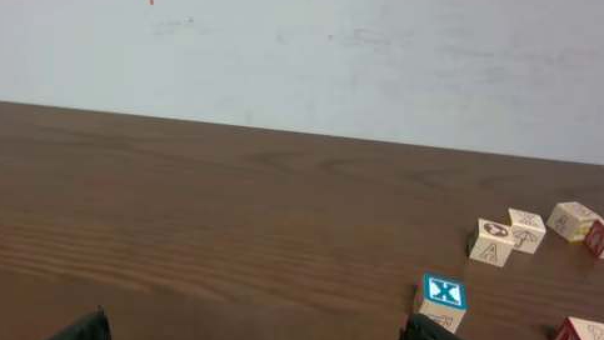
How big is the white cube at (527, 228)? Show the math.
Real size ~ 3.8 cm
Opposite edges: (527, 213), (527, 251)
Apparent size = 251 - 213 = 38 px
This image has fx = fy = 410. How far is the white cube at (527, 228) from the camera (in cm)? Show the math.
Distance = focal length * real size / apparent size = 410 * 3.8 / 38 = 41.0 cm
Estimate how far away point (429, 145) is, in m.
0.600
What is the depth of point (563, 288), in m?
0.360
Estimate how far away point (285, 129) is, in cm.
60.9
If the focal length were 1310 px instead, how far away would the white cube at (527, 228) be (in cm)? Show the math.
Distance = focal length * real size / apparent size = 1310 * 3.8 / 38 = 131.0 cm
